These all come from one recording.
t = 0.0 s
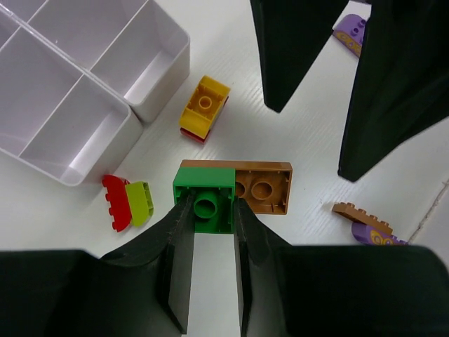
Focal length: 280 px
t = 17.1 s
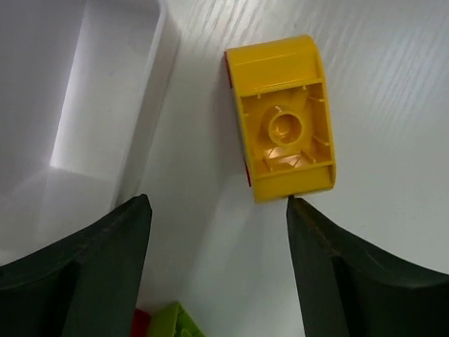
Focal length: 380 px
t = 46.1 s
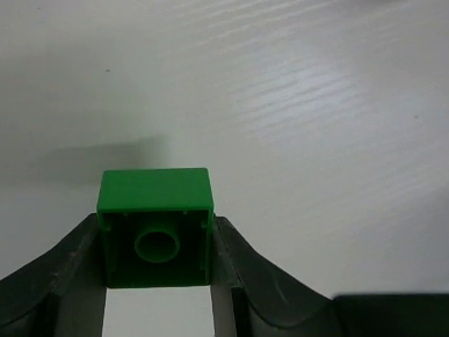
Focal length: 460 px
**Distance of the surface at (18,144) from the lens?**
0.150 m

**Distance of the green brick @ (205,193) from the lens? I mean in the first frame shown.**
0.141 m

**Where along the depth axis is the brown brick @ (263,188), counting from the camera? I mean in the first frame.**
0.161 m

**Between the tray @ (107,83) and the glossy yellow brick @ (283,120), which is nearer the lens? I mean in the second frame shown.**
the glossy yellow brick

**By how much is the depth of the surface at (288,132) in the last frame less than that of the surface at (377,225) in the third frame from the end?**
0.145 m

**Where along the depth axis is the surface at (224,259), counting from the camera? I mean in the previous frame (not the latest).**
0.212 m

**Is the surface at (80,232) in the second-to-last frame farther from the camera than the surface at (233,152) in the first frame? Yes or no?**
no

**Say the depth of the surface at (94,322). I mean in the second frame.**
0.092 m

